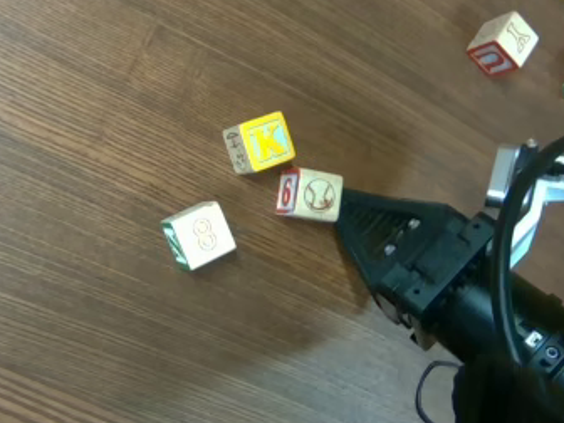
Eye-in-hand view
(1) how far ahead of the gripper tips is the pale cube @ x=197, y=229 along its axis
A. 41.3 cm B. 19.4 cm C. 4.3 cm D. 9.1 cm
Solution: B.
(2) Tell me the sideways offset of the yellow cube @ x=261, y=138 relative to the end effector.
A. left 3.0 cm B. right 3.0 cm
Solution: B.
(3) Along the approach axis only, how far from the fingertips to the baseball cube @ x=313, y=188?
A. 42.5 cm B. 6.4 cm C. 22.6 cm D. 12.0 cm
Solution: C.
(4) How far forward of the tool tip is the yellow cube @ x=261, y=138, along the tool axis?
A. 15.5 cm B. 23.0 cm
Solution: B.
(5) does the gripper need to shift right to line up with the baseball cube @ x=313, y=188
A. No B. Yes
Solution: B.
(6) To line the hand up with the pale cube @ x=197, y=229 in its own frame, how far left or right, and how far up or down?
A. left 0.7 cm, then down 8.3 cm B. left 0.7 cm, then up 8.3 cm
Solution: A.
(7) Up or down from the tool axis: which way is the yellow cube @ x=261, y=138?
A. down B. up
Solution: A.
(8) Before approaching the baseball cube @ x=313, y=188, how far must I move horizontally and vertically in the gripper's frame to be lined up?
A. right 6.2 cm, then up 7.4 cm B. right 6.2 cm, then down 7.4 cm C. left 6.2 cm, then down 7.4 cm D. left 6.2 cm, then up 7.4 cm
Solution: B.
